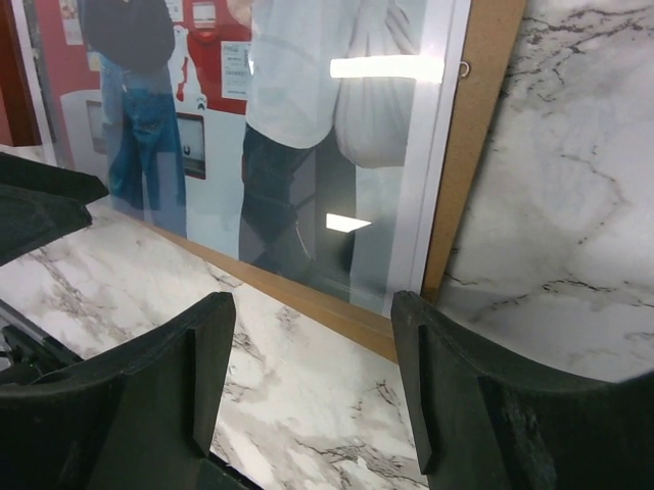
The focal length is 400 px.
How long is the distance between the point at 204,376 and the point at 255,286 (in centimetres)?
9.8

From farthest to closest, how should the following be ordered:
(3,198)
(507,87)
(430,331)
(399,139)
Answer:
(3,198) → (399,139) → (507,87) → (430,331)

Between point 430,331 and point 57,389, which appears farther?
point 430,331

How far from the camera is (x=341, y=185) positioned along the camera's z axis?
0.530 feet

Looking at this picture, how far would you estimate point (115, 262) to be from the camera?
29.0 centimetres

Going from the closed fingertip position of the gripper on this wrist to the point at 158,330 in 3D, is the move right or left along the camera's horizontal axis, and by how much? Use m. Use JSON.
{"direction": "left", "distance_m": 0.038}

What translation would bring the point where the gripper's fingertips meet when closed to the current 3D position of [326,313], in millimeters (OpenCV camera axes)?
(5, 11, 38)

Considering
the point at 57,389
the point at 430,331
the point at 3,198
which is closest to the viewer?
the point at 57,389

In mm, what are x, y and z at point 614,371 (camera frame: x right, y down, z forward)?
(93, 40, 129)

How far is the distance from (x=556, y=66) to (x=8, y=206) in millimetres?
213

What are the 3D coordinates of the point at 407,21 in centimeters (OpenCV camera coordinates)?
(2.5, -7.3, 12.9)

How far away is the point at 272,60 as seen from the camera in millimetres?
162

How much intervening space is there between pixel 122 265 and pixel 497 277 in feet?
0.83

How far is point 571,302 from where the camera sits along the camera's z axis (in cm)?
13.0

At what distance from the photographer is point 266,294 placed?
0.690 feet

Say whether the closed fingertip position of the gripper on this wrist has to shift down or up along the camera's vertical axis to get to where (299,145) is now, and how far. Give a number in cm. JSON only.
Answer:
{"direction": "up", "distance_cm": 6.2}

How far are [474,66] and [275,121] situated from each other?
0.08m

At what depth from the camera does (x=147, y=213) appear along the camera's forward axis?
0.801 feet

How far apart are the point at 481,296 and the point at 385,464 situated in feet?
0.35

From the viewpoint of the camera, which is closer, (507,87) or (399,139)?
(507,87)

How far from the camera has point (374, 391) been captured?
0.19 meters

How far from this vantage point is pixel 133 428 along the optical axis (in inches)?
2.86

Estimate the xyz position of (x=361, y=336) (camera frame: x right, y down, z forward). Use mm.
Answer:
(14, 40, 180)

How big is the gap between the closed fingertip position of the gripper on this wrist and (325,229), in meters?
0.04

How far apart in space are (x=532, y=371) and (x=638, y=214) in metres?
0.07

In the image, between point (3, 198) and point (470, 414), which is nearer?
point (470, 414)

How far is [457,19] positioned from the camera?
0.12 m
